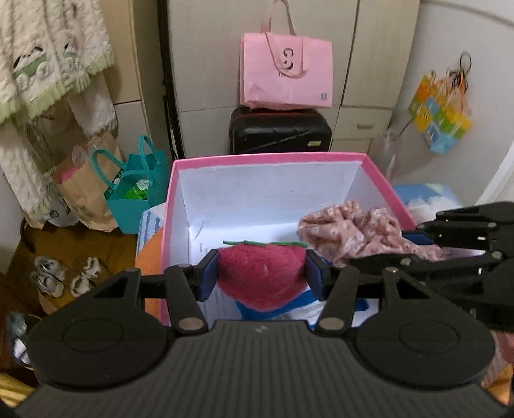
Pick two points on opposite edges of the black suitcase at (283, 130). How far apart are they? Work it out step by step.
True span ≈ 35.5 cm
Endpoints: (229, 130), (331, 130)
Apparent span = 331 − 229 = 102 px
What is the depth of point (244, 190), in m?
0.255
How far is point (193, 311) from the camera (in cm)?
6.8
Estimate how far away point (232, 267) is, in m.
0.133
